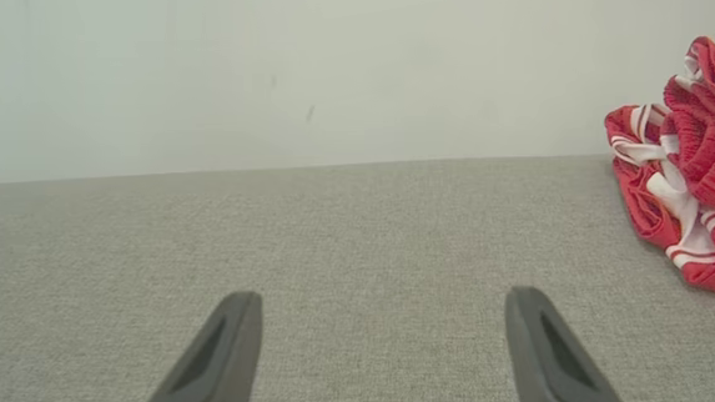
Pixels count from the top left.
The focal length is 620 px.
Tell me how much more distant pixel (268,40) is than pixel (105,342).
36.5 cm.
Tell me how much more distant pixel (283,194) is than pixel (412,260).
10.5 cm.
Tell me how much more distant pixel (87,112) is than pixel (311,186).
24.4 cm.
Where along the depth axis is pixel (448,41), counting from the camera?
62.2 cm.
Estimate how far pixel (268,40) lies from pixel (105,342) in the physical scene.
42.7 cm.
